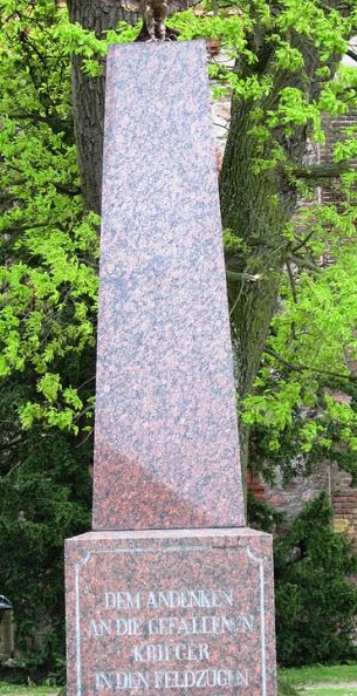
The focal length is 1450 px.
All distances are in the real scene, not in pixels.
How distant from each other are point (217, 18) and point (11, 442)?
724cm

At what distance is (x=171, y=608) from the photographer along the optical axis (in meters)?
6.22

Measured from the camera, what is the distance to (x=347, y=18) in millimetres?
11454

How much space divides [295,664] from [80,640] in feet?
37.5

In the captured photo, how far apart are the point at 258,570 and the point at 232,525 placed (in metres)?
0.36

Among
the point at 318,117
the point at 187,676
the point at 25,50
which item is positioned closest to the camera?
the point at 187,676

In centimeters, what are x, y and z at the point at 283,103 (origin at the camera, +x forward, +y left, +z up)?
(1103, -80, 185)

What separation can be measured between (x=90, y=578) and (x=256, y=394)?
6911 mm

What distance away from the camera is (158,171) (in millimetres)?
7009

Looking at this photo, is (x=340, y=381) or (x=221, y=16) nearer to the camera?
(x=221, y=16)

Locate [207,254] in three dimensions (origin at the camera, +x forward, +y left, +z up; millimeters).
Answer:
(6898, -139, 441)

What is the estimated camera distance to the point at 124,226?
6.93 meters

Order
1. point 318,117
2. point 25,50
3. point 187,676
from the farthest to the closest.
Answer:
point 25,50 > point 318,117 > point 187,676

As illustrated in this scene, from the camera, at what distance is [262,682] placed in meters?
6.21

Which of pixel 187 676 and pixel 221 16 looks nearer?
pixel 187 676

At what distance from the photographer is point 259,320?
1142 centimetres

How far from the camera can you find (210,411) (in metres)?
6.68

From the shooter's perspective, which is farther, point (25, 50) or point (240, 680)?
point (25, 50)

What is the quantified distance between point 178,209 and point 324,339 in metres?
5.23

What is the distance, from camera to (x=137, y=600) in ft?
20.4

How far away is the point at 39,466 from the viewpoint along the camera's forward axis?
15901 millimetres

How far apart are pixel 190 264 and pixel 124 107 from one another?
0.89 meters

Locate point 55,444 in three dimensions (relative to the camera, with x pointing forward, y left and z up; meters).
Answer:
(15.97, 1.36, -1.07)
